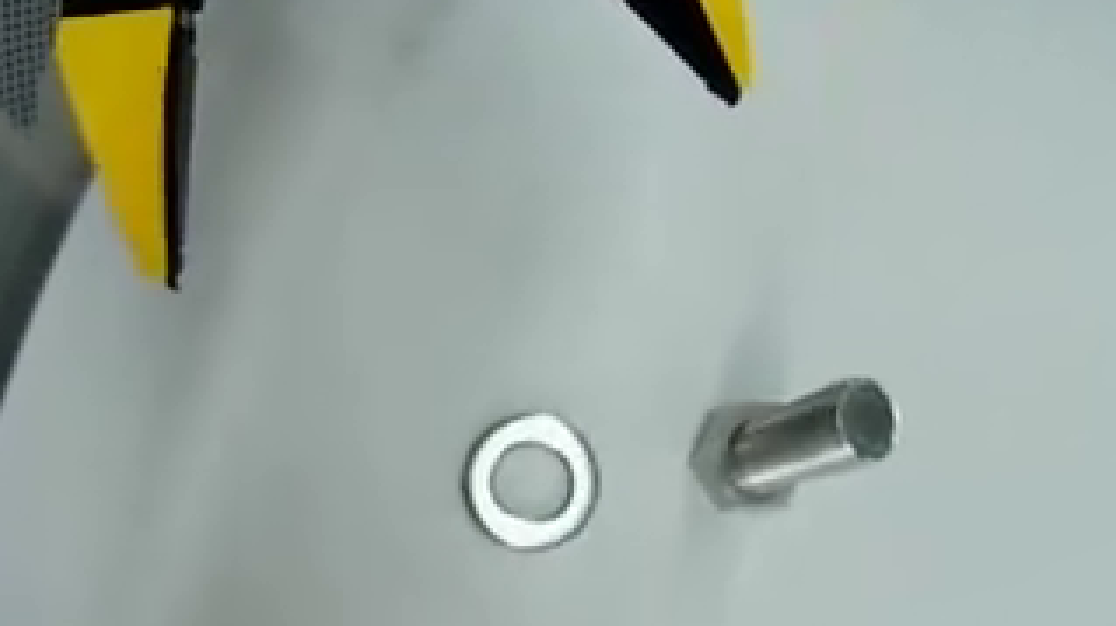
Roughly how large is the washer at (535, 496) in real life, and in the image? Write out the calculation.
Actual size ≈ 3.5 cm
Opposite edges: (510, 419), (552, 545)
Size in pixels = sqrt((552 - 510)^2 + (545 - 419)^2) = 133 px
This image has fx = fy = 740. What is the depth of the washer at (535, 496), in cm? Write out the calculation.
Depth = focal length * actual size / size in pixels = 740 * 3.5 / 133 = 19.5 cm
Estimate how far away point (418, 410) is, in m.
0.198
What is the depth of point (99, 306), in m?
0.192
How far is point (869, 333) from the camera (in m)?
0.220
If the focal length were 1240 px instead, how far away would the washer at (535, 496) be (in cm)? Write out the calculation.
Depth = focal length * actual size / size in pixels = 1240 * 3.5 / 133 = 32.6 cm
